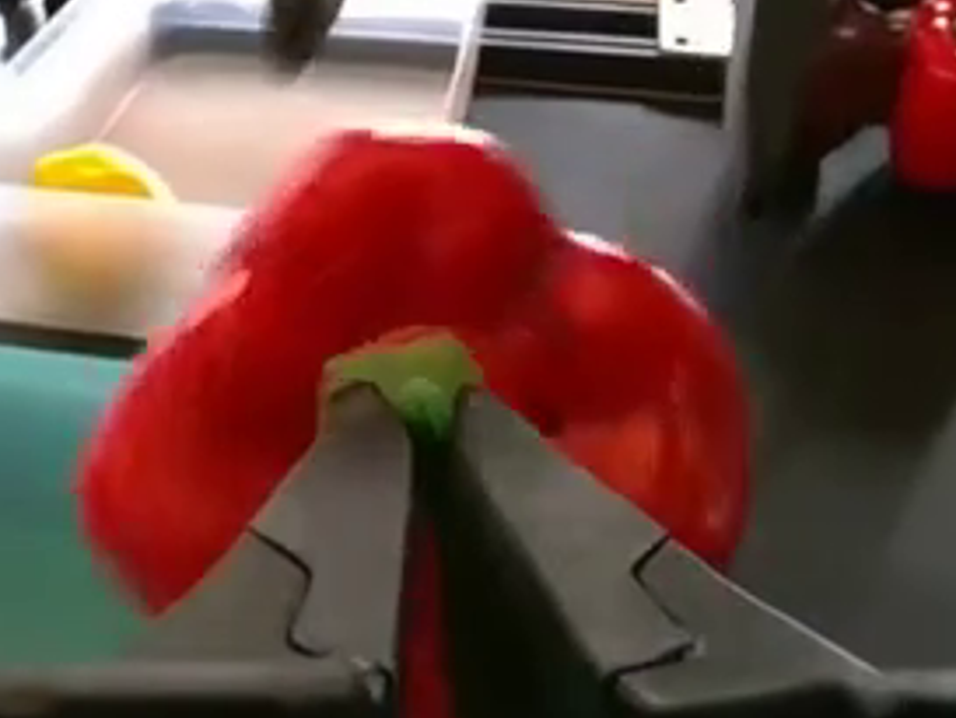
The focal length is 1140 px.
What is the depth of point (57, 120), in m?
0.49
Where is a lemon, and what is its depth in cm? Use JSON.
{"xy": [99, 173], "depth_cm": 42.8}
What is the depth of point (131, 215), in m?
0.39
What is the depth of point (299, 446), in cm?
11.5
